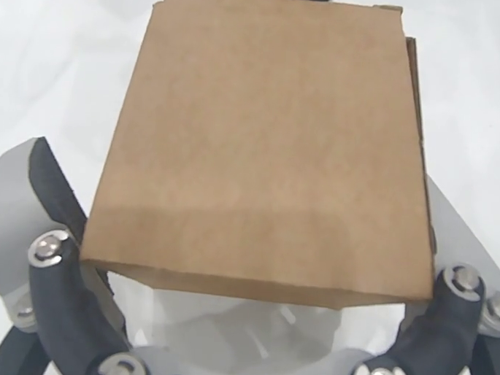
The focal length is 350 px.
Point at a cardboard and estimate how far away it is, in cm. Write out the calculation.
Location: (263, 166)
Opposite edges: (115, 130), (423, 164)
Apparent span = √((423 - 115)² + (164 - 130)²) = 310 px
Physical span ≈ 8.2 cm
Distance from the camera = focal length × physical span / apparent span = 350 × 8.2 / 310 = 9.3 cm
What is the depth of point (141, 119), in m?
0.095
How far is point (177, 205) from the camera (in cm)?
8.3
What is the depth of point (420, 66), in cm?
21.0
